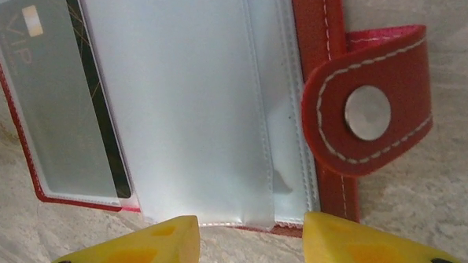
<question>Determine if the end effector, advanced 2 cm along its pointing direction, would still be short of the thin credit card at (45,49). Answer yes or no.</question>
<answer>Yes.</answer>
<question>Determine if the end effector, advanced 6 cm along its pointing direction, would still be short of the wallet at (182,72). Answer yes or no.</question>
<answer>No.</answer>
<question>how much distance between gripper fingers and the red card holder at (384,60)
(Unit: cm) A rough figure will do.</question>
<answer>6</answer>
<question>Find the gripper displacement, left-right and up-down in the camera view, that aligns it with the wallet. (Unit: cm) A rough figure will do. Count right and up as positive.</question>
<answer>[-2, 4]</answer>
<question>End effector frame, image vertical: up or down toward the thin credit card?</question>
<answer>up</answer>
